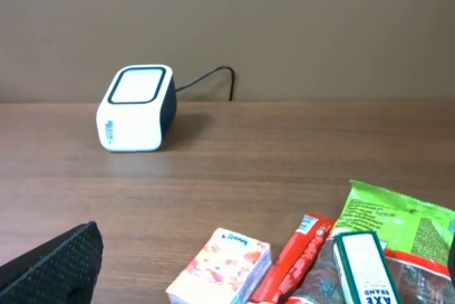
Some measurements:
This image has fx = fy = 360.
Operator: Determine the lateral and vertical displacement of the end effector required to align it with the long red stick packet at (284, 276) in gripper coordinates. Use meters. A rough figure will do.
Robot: 0.01 m to the right / 0.16 m down.
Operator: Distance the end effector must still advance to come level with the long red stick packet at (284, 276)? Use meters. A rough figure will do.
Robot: 0.13 m.
